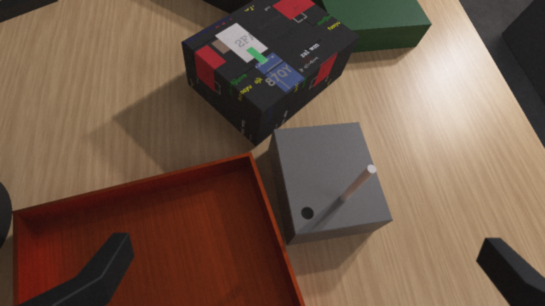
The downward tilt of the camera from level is 62°.
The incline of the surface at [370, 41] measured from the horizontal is 90°.
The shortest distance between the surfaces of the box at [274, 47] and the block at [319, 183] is 7 millimeters.
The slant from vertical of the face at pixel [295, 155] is 90°.
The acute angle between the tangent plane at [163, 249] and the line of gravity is 90°.
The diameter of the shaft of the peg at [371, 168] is 4 millimeters.
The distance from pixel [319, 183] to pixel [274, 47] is 94 millimeters.
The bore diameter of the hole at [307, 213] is 7 millimeters.
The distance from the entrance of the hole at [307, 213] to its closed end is 6 millimeters.
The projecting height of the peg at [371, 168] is 41 millimeters.
